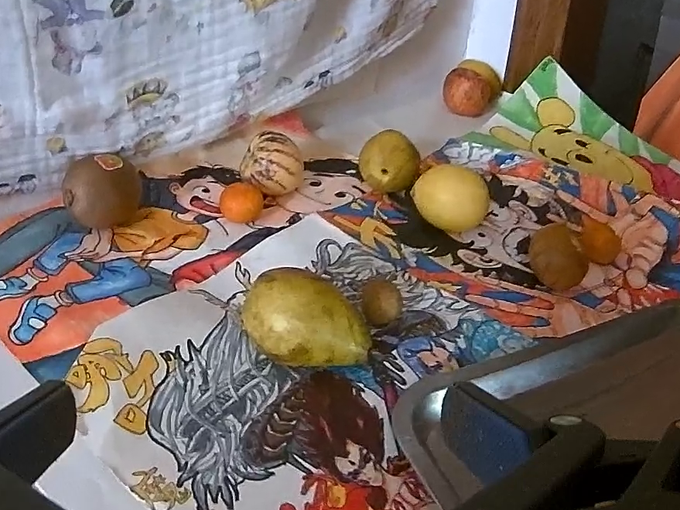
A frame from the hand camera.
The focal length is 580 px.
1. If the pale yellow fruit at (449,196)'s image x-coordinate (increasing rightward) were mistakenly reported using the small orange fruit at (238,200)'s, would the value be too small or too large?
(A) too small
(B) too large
A
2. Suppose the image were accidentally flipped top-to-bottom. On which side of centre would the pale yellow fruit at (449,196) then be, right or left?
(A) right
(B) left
A
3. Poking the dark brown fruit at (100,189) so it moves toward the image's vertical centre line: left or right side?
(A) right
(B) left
B
